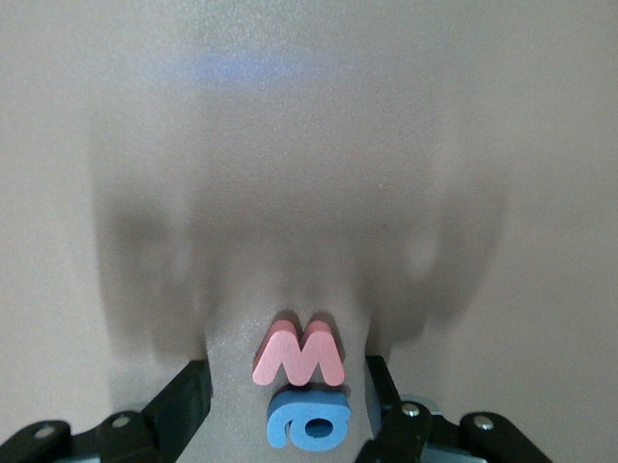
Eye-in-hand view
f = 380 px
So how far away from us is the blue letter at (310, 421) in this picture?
157 mm
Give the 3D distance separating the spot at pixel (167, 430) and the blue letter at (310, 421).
65 mm
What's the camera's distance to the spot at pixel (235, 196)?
131 mm
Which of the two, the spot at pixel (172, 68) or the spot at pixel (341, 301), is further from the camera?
the spot at pixel (341, 301)
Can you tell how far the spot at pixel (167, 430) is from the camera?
112 mm
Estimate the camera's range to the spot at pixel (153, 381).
148 mm
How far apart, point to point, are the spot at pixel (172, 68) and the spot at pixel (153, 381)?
117 mm
